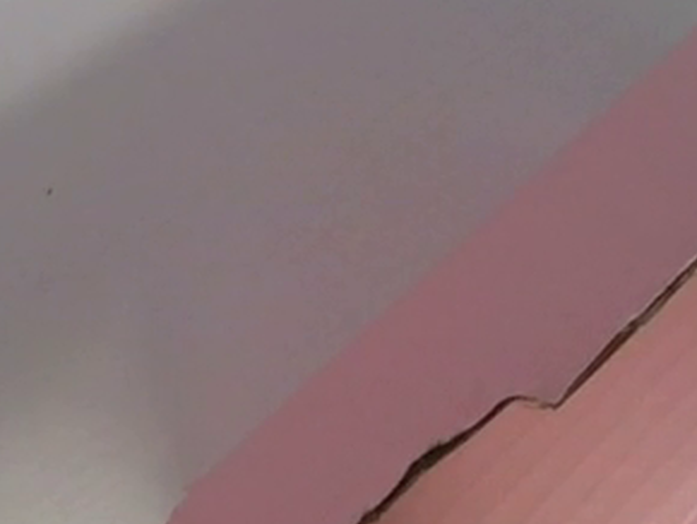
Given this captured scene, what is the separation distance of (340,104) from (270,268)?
4.6 centimetres

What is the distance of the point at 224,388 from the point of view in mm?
223

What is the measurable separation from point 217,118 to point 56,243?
0.050 m

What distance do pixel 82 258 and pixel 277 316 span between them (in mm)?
49

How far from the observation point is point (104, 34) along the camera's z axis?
0.226 meters

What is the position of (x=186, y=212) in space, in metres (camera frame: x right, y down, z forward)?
(-0.039, -0.012, 0.226)

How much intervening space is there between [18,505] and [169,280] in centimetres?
6.2

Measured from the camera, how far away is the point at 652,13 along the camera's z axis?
0.270 meters

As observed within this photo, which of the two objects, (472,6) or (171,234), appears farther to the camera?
(472,6)

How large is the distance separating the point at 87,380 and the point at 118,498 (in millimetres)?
28

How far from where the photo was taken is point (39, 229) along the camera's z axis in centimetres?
21.5

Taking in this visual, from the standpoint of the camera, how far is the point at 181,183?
22.6 centimetres

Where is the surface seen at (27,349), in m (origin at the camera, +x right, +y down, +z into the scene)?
(-0.074, 0.020, 0.211)

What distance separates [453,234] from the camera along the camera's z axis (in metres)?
0.246

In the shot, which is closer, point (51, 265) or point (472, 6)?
point (51, 265)

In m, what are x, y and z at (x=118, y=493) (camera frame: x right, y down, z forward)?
(-0.053, 0.053, 0.212)

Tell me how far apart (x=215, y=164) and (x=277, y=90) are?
0.083 feet

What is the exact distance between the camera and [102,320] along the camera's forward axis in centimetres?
21.7

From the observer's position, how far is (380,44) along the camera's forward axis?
9.69 inches

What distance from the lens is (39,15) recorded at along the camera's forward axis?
0.727 feet
